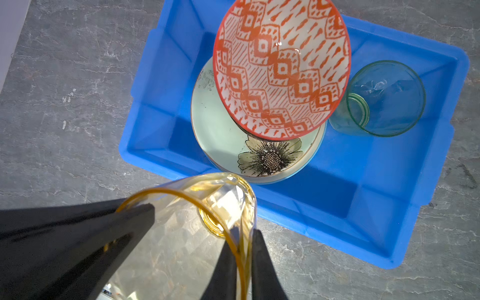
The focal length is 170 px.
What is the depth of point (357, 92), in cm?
27.0
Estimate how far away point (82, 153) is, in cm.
33.6
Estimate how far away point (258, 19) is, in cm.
15.6
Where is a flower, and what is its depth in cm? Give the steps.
Pixel: (270, 156)
Opposite edges: (238, 156), (299, 157)
Apparent span = sqrt((299 - 238)^2 + (157 - 156)^2) = 61 px
Actual span ≈ 9.0 cm
Depth = focal length * actual span / apparent span = 170 * 9.0 / 61 = 25.1 cm
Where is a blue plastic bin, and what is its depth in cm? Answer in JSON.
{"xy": [350, 202], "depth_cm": 27.9}
